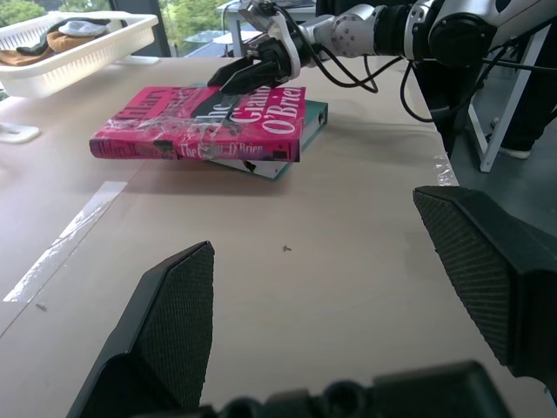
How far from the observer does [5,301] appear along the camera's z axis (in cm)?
28.1

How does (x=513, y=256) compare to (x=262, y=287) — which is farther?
(x=262, y=287)

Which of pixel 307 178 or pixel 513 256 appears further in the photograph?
pixel 307 178

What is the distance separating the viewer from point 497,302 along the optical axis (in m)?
0.07

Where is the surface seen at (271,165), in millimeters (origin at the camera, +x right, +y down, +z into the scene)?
(-9, -52, 392)

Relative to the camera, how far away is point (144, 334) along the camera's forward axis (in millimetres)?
64

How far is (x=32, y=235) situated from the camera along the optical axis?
0.34 m

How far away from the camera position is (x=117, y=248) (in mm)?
320

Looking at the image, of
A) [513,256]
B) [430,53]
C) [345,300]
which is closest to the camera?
[513,256]

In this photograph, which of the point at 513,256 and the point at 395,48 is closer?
the point at 513,256

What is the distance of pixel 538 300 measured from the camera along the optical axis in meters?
0.06

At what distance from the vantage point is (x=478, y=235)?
70 mm

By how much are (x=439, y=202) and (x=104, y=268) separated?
0.30 m

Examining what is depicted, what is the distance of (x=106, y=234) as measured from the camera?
333mm

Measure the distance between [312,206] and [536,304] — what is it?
0.29m

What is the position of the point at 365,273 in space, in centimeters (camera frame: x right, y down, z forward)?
(7.1, 5.2, 28.5)

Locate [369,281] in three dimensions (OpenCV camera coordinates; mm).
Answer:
(73, 58, 279)

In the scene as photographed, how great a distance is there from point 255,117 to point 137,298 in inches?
13.40

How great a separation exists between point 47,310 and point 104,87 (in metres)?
0.49

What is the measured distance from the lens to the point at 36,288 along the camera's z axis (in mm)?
287

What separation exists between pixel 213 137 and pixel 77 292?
0.629ft

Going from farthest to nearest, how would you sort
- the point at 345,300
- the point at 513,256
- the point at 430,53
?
the point at 430,53
the point at 345,300
the point at 513,256
